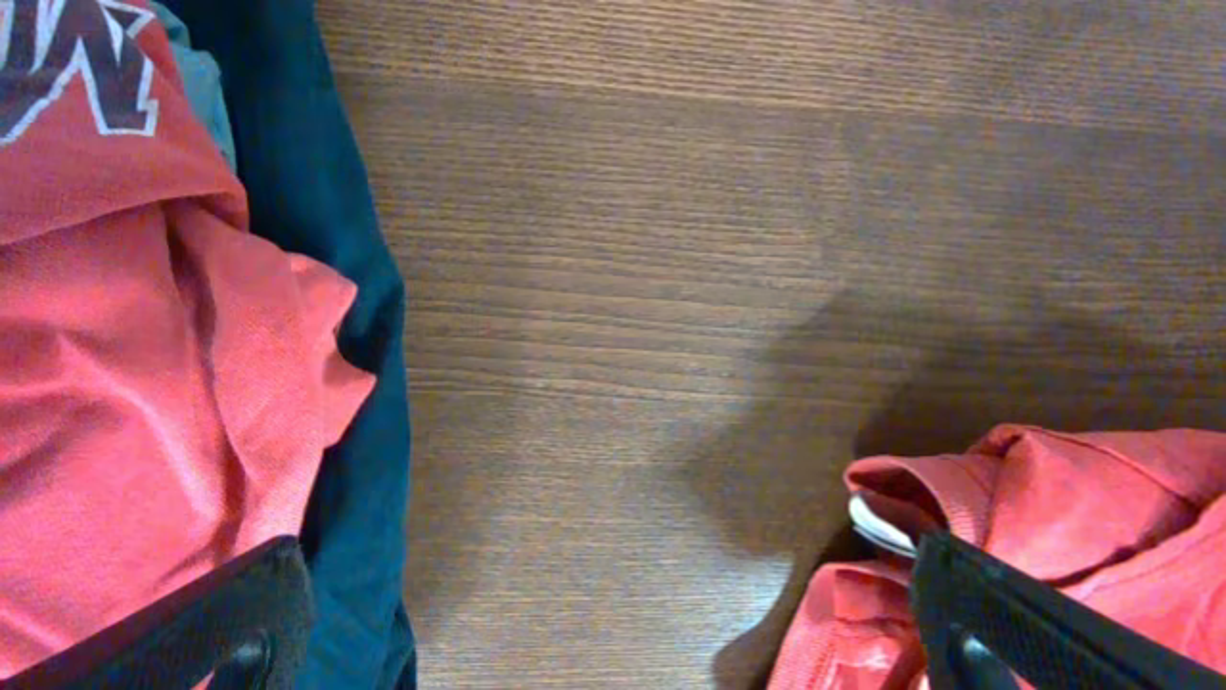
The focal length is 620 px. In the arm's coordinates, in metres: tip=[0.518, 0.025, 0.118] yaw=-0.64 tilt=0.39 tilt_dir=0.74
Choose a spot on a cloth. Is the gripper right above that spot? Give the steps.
Cloth: at (184, 391)
Spot straight below the gripper: (583, 417)
Error right in the picture ~ -0.086 m
Error up in the picture ~ 0.021 m
Picture right, in the arm's axes = (cos(yaw), sin(yaw)) = (cos(-0.64), sin(-0.64)) = (0.802, -0.597)
Picture up, in the arm's axes = (-sin(yaw), cos(yaw)) = (0.597, 0.802)
Move = error right * picture right + error up * picture up = -0.086 * (0.802, -0.597) + 0.021 * (0.597, 0.802) = (-0.056, 0.068) m
Target = tip + move = (0.518, 0.025) + (-0.056, 0.068) = (0.462, 0.093) m
Length of the move = sqrt((-0.056)**2 + 0.068**2) = 0.088 m
Lined up (within 0.02 m)? 0.088 >= 0.02, so no
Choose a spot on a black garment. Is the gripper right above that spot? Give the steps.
Black garment: at (299, 161)
Spot straight below the gripper: (583, 417)
Error right in the picture ~ -0.080 m
Error up in the picture ~ 0.077 m
Picture right, in the arm's axes = (cos(yaw), sin(yaw)) = (cos(-0.64), sin(-0.64)) = (0.802, -0.597)
Picture up, in the arm's axes = (-sin(yaw), cos(yaw)) = (0.597, 0.802)
Move = error right * picture right + error up * picture up = -0.080 * (0.802, -0.597) + 0.077 * (0.597, 0.802) = (-0.018, 0.110) m
Target = tip + move = (0.518, 0.025) + (-0.018, 0.110) = (0.500, 0.135) m
Length of the move = sqrt((-0.018)**2 + 0.110**2) = 0.111 m
Lined up (within 0.02 m)? 0.111 >= 0.02, so no
